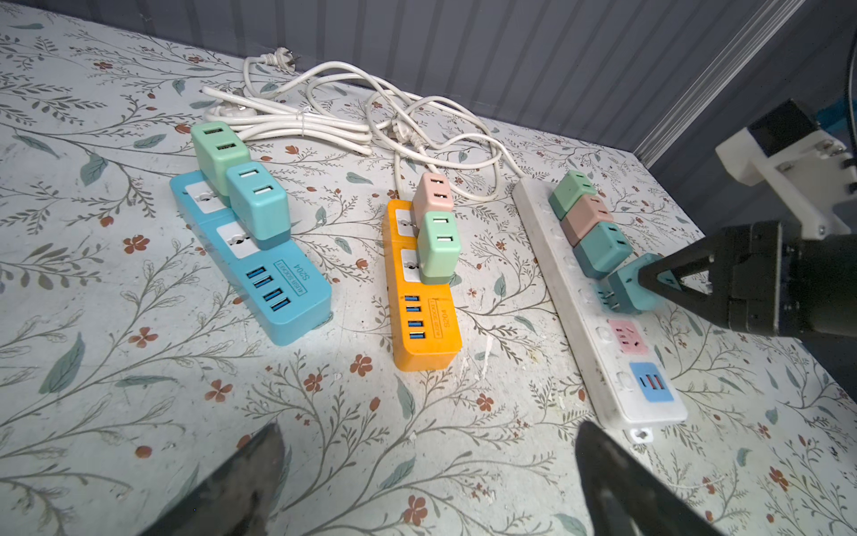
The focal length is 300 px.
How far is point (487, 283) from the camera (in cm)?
32.8
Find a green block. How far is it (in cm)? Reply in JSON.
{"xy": [576, 186], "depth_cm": 36.2}
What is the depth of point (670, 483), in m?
0.257
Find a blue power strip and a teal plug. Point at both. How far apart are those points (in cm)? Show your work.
Blue power strip: at (281, 285), depth ≈ 22.0 cm
Teal plug: at (438, 242), depth ≈ 22.9 cm
Offset across the image ≈ 11.9 cm
Depth offset = 22.9 - 22.0 = 0.9 cm
Distance = √(offset across the image² + depth offset²) = √(11.9² + 0.9²) = 11.9 cm
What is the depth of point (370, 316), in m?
0.262
